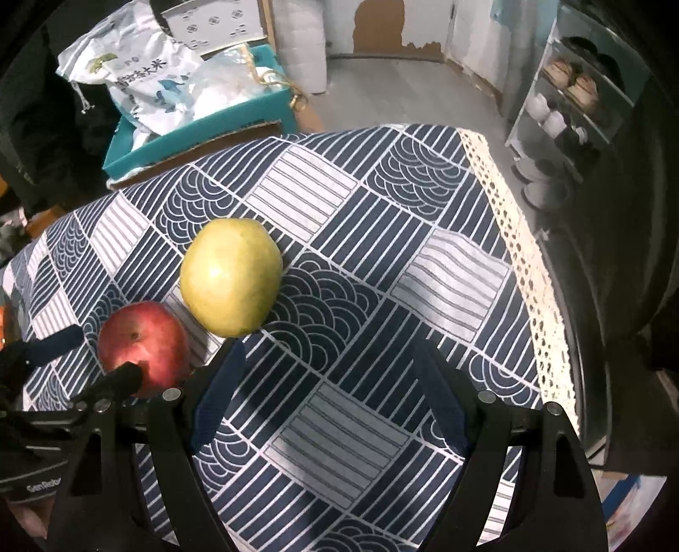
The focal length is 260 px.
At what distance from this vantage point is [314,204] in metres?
0.214

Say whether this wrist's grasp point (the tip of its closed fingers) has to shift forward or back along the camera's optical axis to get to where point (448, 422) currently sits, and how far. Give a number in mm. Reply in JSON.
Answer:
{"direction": "back", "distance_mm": 58}

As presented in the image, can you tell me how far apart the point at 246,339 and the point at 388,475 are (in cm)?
14.1

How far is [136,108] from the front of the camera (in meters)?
0.308

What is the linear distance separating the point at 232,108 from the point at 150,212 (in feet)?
0.689

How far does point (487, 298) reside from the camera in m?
0.164

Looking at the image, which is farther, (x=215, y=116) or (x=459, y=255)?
(x=215, y=116)

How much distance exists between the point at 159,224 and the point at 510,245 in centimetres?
31.4

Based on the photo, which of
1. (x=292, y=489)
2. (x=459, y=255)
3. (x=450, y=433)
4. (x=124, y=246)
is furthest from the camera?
(x=124, y=246)

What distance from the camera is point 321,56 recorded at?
726mm

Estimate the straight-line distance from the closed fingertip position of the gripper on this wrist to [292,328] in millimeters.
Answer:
60

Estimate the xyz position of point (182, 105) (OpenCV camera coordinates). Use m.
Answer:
(-0.253, -0.294, 0.332)

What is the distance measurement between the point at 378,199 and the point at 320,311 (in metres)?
0.105

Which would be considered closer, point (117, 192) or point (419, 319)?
point (419, 319)

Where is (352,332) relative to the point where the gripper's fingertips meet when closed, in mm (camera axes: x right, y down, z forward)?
(15, 3, 47)

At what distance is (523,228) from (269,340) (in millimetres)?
221

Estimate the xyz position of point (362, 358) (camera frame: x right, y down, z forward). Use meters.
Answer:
(0.023, 0.056, 0.169)

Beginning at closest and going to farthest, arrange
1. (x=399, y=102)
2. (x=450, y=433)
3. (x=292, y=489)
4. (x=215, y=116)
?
(x=450, y=433) → (x=292, y=489) → (x=215, y=116) → (x=399, y=102)

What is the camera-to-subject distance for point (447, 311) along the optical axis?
0.171m

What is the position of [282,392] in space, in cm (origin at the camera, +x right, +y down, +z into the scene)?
(-3.1, 8.1, 16.5)

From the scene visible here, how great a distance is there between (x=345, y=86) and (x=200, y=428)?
1242 mm

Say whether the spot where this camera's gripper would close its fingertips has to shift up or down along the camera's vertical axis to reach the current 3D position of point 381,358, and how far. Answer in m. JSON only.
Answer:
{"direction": "down", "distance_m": 0.020}

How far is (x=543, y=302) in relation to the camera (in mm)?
147

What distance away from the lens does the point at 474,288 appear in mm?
169

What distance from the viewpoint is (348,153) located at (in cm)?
21.8

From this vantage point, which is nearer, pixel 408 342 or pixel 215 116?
pixel 408 342

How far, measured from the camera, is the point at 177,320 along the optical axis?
154mm
